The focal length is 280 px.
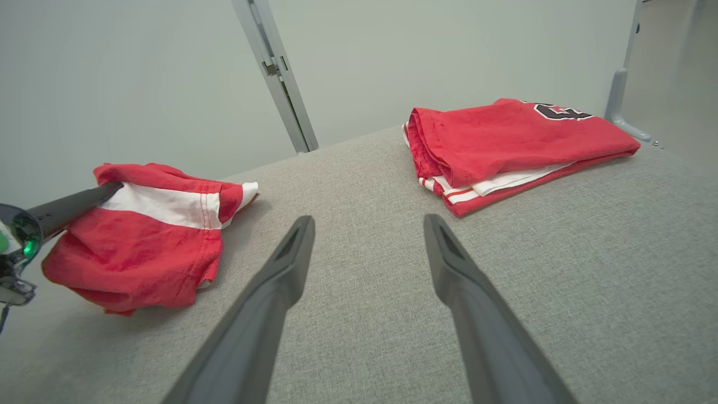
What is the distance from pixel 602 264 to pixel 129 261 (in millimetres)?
381

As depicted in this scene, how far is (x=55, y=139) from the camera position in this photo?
73.7 centimetres

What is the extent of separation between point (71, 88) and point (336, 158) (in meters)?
0.789

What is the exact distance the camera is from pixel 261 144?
0.836 metres

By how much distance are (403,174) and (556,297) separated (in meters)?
0.203

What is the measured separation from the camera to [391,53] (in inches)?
29.31

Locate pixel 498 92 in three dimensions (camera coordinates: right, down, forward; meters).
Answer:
(0.425, -0.330, 0.834)

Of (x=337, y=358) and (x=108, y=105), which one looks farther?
(x=108, y=105)

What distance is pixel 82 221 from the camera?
232mm

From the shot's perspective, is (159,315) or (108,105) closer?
(159,315)

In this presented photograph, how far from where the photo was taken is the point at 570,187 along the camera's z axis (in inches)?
10.45

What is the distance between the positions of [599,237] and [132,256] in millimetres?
392

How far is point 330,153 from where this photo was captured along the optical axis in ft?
1.542

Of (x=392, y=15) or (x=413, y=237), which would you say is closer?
(x=413, y=237)

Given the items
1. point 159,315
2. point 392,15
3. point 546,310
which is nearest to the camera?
point 546,310

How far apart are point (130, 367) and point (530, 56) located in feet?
3.442

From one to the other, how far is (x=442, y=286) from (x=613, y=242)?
0.213m

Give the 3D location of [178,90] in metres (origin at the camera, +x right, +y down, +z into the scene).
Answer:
(-0.484, -0.297, 0.726)

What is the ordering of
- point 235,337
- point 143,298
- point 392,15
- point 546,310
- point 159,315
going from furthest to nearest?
point 392,15 > point 159,315 > point 143,298 > point 546,310 > point 235,337

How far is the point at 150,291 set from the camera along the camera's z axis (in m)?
0.230

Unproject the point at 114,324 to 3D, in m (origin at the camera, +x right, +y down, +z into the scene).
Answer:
(-0.238, 0.121, 0.259)

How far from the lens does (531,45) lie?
77.0 cm

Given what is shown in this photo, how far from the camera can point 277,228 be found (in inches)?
12.36
